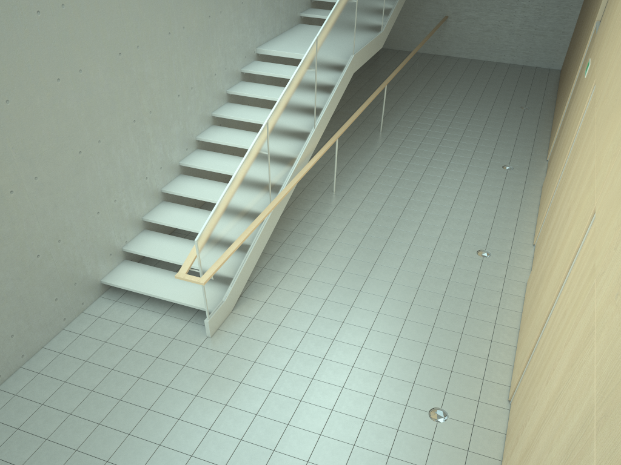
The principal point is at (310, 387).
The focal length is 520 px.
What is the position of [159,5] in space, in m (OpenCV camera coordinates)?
(-1.66, -4.21, 5.69)

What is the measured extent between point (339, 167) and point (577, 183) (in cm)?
483

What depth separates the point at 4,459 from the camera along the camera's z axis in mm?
4457

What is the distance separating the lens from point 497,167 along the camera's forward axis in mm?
8801

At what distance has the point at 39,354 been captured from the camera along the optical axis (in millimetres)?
5377

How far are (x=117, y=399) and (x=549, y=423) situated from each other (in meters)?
3.80

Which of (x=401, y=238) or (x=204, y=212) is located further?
(x=401, y=238)

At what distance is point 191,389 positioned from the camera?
5078mm

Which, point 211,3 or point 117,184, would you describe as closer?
point 117,184

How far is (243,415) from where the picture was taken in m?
4.86

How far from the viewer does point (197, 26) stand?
641cm

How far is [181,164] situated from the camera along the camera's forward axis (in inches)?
269

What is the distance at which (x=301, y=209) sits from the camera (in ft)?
25.0

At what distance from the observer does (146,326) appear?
572 centimetres

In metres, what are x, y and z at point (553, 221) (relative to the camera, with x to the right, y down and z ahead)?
(2.65, -1.80, 5.61)

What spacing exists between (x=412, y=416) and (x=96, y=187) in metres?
4.13

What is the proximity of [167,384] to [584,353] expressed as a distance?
374cm

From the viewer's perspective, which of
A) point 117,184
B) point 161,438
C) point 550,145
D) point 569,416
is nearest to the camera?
point 569,416

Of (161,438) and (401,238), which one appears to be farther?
(401,238)

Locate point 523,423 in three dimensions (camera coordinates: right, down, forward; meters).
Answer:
(1.60, 0.28, 3.86)

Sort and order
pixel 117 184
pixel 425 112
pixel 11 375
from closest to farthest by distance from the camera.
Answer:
pixel 11 375 → pixel 117 184 → pixel 425 112

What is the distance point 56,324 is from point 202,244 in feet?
6.37

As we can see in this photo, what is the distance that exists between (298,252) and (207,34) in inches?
119
